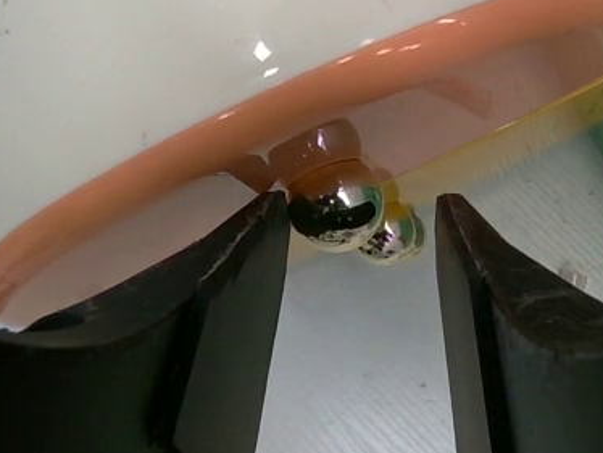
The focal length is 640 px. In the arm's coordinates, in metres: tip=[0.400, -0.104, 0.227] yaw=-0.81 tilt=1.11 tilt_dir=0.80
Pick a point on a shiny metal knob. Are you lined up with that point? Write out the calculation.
Shiny metal knob: at (336, 202)
Spot straight below the gripper: (361, 207)
Gap right in the image ≈ -0.006 m
Gap up in the image ≈ 0.001 m
Image right, in the arm's axes = (cos(yaw), sin(yaw)) = (cos(-0.81), sin(-0.81)) = (0.689, -0.724)
Image up, in the arm's axes = (-sin(yaw), cos(yaw)) = (0.724, 0.689)
Move = gap right × image right + gap up × image up = -0.006 × (0.689, -0.724) + 0.001 × (0.724, 0.689) = (-0.003, 0.005) m
Goal = tip + move = (0.400, -0.104) + (-0.003, 0.005) = (0.397, -0.099) m
Distance to move = √((-0.003)² + 0.005²) = 0.006 m
Lined up (within 0.02 m)? 0.006 < 0.02, so yes
